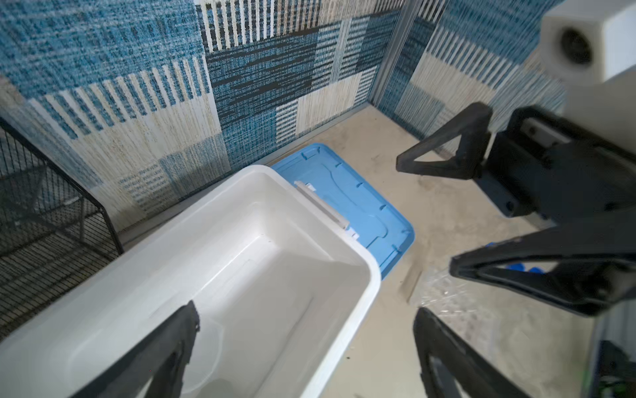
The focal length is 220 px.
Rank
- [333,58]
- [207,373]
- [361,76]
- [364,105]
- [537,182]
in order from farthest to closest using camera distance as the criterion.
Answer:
[364,105]
[361,76]
[333,58]
[207,373]
[537,182]

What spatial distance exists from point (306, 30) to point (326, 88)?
0.571ft

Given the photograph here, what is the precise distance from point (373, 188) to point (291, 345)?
0.359m

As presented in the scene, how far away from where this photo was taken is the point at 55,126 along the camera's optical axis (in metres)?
0.285

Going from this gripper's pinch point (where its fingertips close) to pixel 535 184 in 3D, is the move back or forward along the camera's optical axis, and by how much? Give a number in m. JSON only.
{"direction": "forward", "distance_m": 0.065}

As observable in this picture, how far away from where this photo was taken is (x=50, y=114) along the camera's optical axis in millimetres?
274

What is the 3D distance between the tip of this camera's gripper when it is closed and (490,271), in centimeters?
11.4

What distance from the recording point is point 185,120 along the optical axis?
39.9cm

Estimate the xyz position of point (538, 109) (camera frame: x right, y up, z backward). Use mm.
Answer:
(171, 56, -163)

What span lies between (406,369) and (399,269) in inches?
6.26

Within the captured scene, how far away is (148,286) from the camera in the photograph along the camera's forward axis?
290 mm

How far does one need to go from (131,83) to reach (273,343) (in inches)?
16.49

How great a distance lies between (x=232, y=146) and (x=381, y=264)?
0.405 meters

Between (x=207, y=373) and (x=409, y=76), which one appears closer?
(x=207, y=373)

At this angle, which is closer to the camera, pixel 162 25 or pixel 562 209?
pixel 562 209

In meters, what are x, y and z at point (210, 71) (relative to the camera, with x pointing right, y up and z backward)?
(-0.158, 0.189, -0.374)

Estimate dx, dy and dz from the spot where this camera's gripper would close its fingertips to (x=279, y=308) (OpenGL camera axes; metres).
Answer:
(-0.045, -0.139, -0.293)

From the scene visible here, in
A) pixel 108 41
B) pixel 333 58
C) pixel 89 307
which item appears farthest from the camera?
pixel 333 58

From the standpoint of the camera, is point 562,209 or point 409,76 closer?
point 562,209

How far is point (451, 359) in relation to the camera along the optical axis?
0.070m

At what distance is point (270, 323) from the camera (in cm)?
37.4

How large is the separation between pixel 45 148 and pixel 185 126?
7.02 inches

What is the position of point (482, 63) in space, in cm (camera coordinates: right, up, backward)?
(43.8, 29.7, -54.8)

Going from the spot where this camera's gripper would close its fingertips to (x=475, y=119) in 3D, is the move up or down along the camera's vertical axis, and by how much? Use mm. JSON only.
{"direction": "up", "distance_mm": 106}

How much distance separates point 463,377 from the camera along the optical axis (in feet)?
0.215

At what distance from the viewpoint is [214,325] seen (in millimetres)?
363

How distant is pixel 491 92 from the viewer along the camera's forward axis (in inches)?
22.07
